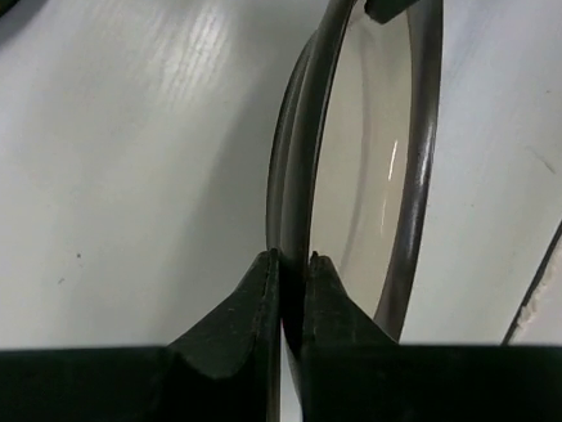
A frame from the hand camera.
Operator: How long would a straight line from the point at (476, 166) to the point at (178, 77) be? Measure in cm. Digits only.
Robot: 20.7
Operator: The point at (476, 166) is how far from the camera? Measure in cm. Digits only.
Robot: 34.2
Operator: Find the real distance, not the image one, between the point at (484, 147) and the point at (107, 405). Measure in cm. Digits only.
Robot: 34.9
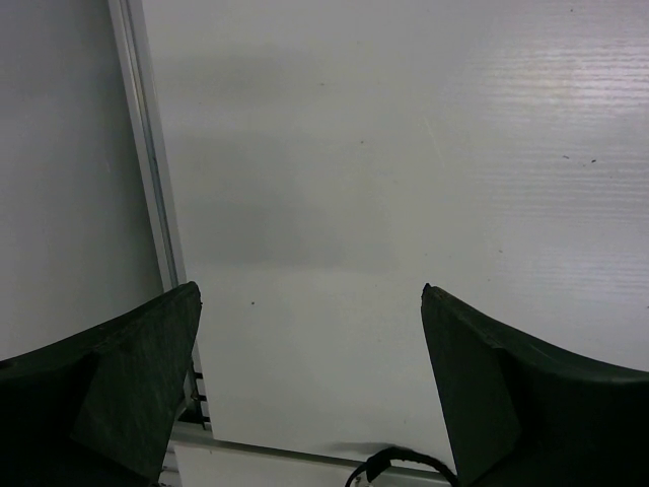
Operator: How long would a straight line from the point at (148, 239) to the point at (616, 51) be? Measure in cm. Digits only.
Robot: 39.3
Operator: The point at (337, 341) is how far from the camera? Measure in cm. Digits only.
Robot: 34.3
Operator: Find the real distance, not the image one, between the point at (337, 341) and the point at (153, 128). Measure in cm. Digits only.
Robot: 22.8
